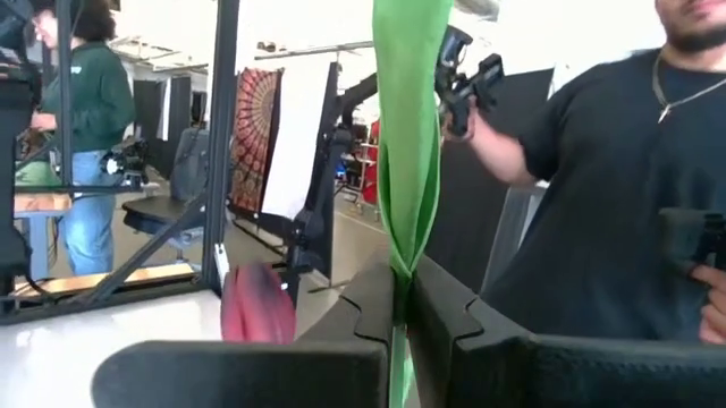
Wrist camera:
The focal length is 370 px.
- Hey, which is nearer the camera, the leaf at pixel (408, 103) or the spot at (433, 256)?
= leaf at pixel (408, 103)
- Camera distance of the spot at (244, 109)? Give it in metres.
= 3.70
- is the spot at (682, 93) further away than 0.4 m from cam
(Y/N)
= Y
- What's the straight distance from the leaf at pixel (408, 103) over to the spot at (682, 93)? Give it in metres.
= 0.72
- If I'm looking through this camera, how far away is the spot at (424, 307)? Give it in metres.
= 0.08
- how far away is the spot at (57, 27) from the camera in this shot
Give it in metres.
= 1.43
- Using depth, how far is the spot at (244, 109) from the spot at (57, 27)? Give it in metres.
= 2.28
